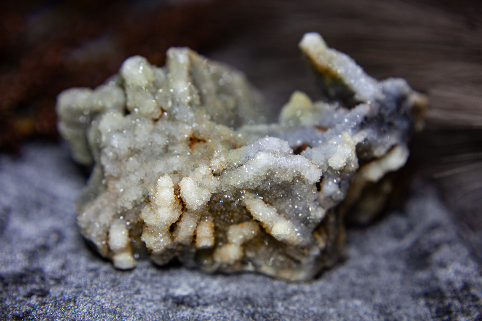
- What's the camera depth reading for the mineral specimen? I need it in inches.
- 3.4 inches.
